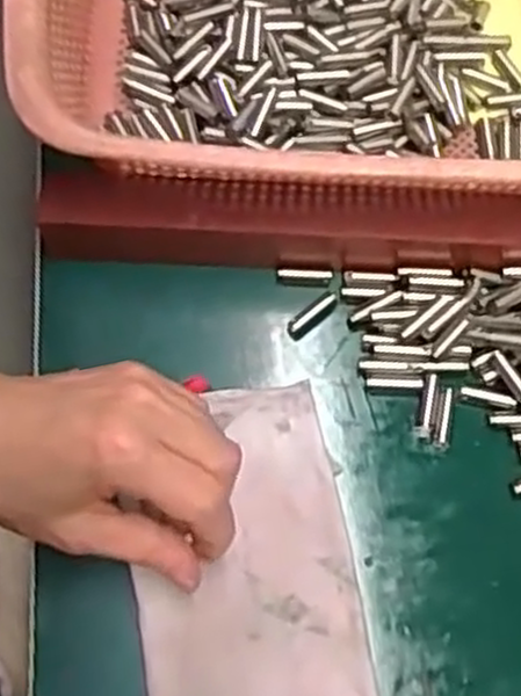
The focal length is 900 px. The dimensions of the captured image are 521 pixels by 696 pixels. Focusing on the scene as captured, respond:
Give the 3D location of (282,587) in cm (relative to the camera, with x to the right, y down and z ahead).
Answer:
(0.9, 9.5, 36.9)

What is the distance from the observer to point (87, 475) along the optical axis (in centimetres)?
30.7

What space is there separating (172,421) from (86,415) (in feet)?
0.097

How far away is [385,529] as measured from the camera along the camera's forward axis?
0.379 metres

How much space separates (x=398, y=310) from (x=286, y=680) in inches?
6.23

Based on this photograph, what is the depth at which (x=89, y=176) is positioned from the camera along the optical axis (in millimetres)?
387

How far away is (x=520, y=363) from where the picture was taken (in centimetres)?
39.5

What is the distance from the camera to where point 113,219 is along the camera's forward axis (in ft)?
1.249

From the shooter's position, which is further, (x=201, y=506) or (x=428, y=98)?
(x=428, y=98)

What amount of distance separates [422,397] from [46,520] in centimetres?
16.6

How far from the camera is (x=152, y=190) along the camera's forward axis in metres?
0.384

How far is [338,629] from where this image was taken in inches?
14.28

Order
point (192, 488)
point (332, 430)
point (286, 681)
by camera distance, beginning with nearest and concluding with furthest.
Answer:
point (192, 488) → point (286, 681) → point (332, 430)

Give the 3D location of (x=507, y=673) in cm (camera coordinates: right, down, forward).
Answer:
(9.8, 12.8, 36.2)

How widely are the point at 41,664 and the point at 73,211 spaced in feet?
0.582

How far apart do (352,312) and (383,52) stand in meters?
0.135

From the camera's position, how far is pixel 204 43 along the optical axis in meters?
0.425

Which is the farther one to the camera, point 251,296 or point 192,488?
point 251,296

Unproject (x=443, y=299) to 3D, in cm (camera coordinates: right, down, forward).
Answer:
(8.1, -2.1, 39.6)

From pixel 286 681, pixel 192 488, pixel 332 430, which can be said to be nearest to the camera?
pixel 192 488

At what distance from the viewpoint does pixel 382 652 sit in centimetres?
36.4

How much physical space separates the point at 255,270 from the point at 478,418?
0.120m
